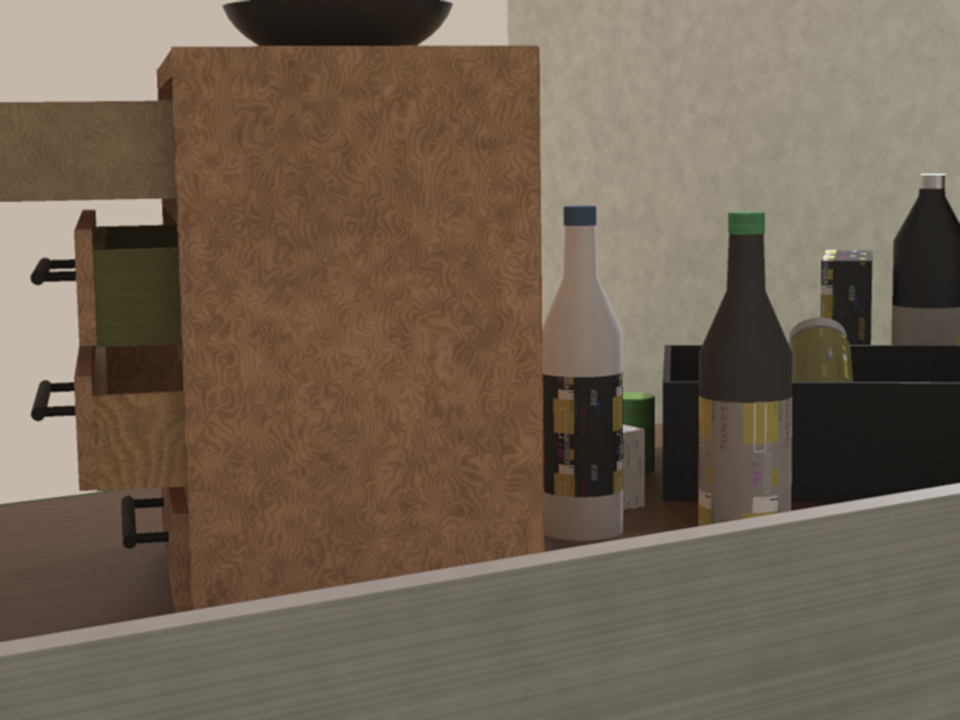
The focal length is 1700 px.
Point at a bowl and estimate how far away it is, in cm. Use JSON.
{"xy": [337, 21], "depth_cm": 125.8}
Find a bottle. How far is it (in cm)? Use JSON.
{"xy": [745, 391], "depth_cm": 136.3}
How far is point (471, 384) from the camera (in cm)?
121.9
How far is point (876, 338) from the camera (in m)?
5.909
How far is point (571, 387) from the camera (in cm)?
152.3
